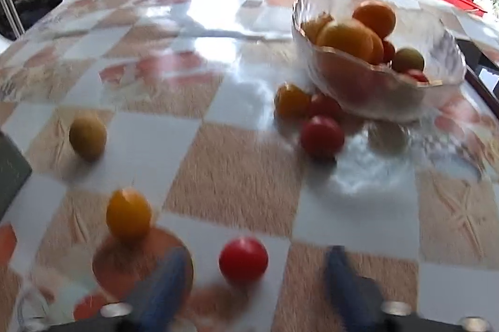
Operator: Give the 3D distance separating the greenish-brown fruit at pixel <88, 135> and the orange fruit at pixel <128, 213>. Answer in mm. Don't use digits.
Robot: sixty-three millimetres
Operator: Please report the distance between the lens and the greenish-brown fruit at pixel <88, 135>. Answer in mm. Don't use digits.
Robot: one hundred forty-six millimetres
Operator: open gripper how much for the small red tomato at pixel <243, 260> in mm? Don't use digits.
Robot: twenty millimetres
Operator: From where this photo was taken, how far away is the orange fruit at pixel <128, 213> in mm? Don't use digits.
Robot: one hundred twenty millimetres
